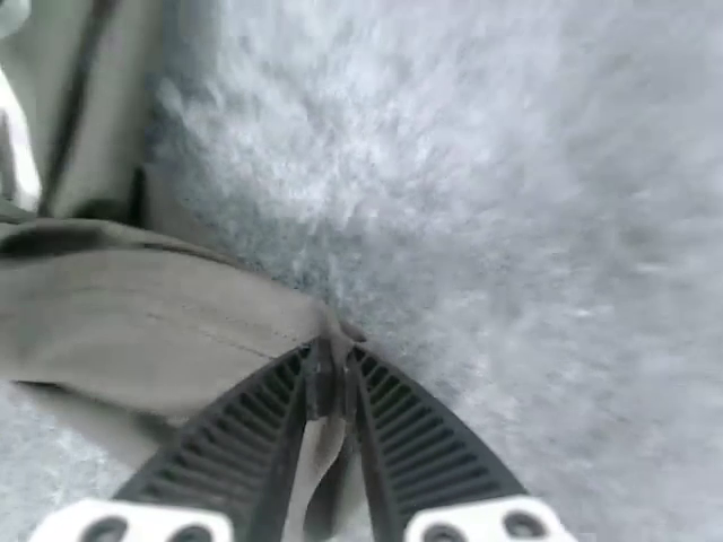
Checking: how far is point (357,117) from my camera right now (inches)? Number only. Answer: 7.1
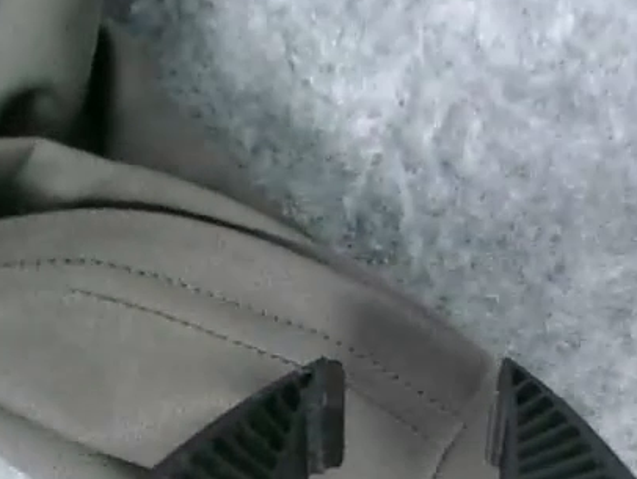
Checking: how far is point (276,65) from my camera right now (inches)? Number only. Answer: 6.3
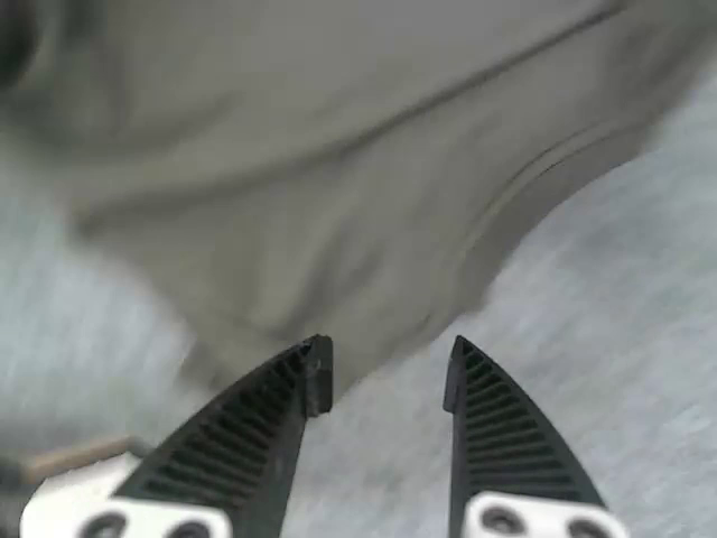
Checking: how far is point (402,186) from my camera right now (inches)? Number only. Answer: 9.4
